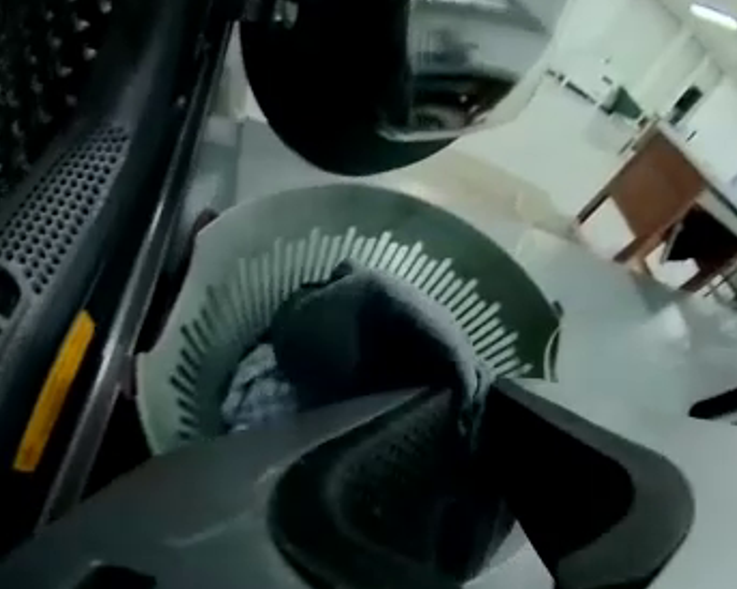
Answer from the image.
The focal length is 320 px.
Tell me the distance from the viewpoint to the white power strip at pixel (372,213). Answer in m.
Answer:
no white power strip visible
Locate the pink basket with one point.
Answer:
not found
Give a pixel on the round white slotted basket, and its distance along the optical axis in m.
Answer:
(411,267), 0.406m
